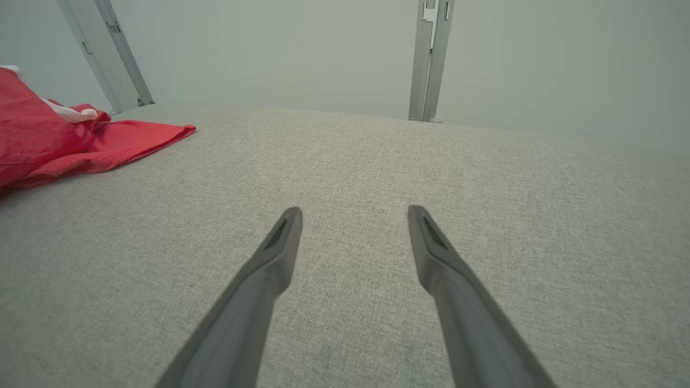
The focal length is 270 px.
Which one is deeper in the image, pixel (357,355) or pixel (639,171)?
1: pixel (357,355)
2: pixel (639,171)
2
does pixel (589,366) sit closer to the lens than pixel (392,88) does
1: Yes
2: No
1
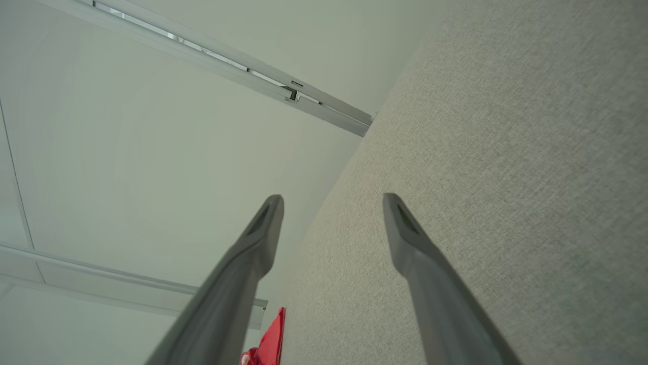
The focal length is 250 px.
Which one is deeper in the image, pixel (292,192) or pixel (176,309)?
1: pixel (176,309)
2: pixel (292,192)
1
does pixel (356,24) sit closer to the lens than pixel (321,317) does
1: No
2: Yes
1
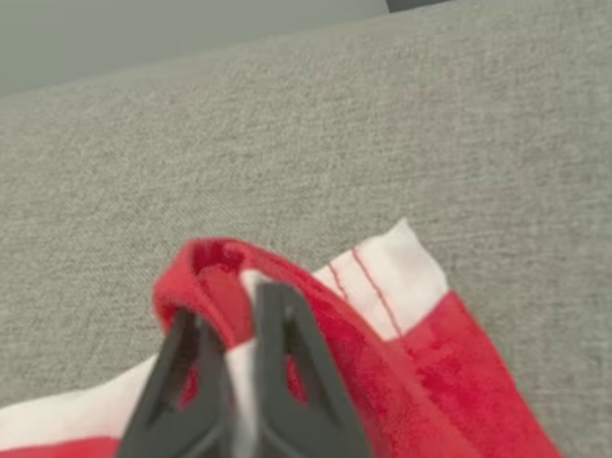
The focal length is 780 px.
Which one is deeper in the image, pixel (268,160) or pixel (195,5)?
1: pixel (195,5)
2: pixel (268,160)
1
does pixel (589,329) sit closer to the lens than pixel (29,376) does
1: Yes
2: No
1
